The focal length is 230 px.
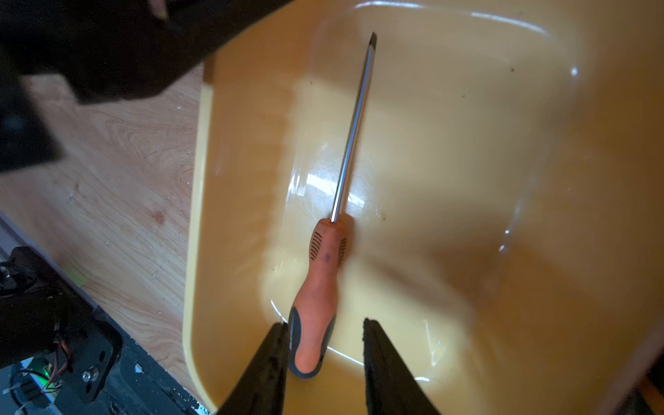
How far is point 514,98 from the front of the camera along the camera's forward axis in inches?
4.44

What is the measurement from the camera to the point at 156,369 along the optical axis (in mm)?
232

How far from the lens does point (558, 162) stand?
0.348 ft

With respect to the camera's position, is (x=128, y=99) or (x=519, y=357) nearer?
(x=128, y=99)

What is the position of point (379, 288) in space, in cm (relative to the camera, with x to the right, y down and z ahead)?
(3.6, 5.2, 15.3)

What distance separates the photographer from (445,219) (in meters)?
0.13

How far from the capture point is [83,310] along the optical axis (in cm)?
25.5

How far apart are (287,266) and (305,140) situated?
8.3 centimetres

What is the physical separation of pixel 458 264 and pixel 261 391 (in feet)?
0.39

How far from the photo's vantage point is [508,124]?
0.12 meters

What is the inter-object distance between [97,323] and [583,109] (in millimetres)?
416

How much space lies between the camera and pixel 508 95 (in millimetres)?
113

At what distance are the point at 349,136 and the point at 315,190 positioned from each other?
0.04 meters

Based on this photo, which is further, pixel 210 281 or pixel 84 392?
pixel 84 392

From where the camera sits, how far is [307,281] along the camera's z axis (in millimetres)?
148

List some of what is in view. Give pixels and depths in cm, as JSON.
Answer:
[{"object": "tray", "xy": [449, 144], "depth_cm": 12.6}, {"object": "orange-handled screwdriver", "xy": [323, 279], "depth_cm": 14.4}]

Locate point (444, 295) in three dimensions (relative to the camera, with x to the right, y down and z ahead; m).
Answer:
(0.072, 0.052, 0.141)

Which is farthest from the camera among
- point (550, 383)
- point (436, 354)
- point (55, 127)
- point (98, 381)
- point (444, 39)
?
point (55, 127)
